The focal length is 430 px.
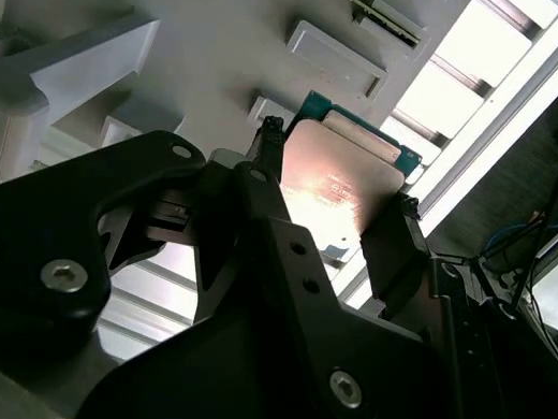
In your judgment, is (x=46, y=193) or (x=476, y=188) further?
(x=476, y=188)

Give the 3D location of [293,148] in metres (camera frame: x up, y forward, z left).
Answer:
(0.020, 0.139, -0.005)

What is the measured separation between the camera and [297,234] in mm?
90

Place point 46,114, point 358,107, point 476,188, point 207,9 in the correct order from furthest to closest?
1. point 476,188
2. point 358,107
3. point 207,9
4. point 46,114

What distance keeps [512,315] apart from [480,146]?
0.195m

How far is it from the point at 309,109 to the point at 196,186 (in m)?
0.048

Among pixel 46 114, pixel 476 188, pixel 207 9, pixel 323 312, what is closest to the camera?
pixel 323 312

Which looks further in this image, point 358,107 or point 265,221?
point 358,107

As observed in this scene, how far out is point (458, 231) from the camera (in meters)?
1.310

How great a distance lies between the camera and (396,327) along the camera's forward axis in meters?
0.091

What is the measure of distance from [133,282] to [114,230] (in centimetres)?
27.4

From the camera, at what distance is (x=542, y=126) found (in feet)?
3.647

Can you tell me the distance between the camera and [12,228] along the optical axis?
0.069 m

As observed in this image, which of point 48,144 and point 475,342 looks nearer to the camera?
point 475,342

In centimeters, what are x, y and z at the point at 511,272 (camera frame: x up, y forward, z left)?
(-19.5, 128.1, -72.1)

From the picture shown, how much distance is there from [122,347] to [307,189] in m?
0.314

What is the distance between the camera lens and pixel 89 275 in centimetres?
6.7

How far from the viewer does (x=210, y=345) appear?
0.226 ft

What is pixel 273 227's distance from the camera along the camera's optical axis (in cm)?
8.8

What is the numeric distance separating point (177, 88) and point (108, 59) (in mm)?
61

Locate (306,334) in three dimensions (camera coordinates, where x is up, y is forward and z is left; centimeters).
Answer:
(-2.0, 6.6, -0.4)

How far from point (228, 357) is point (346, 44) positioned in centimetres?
21.0

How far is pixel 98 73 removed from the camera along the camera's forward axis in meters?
0.195
